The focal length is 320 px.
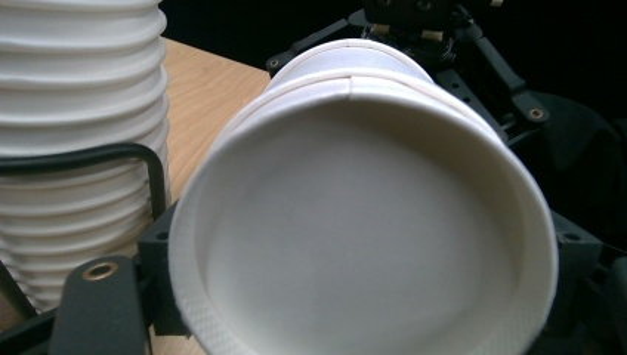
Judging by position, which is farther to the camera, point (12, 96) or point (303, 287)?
point (12, 96)

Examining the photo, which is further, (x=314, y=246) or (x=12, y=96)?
(x=12, y=96)

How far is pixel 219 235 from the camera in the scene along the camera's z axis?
6.9 cm

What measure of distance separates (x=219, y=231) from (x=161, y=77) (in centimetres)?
10.3

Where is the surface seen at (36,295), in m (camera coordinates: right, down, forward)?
(-0.135, 0.057, 0.155)

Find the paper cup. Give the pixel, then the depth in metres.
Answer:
(363, 222), 0.068 metres

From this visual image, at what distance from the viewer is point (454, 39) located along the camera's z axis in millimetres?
158

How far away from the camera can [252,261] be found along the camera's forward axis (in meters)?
0.07

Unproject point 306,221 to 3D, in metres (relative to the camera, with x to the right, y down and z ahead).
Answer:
(-0.001, 0.009, 0.068)

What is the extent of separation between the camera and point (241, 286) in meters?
0.07

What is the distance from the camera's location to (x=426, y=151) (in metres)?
0.06

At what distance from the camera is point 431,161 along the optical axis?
6.4cm

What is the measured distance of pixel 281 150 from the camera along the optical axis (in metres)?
0.06

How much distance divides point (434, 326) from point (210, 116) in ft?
1.22

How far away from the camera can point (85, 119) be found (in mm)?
111

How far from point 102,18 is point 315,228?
0.10 metres

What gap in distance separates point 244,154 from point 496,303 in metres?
0.06

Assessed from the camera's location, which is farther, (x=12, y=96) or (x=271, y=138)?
(x=12, y=96)
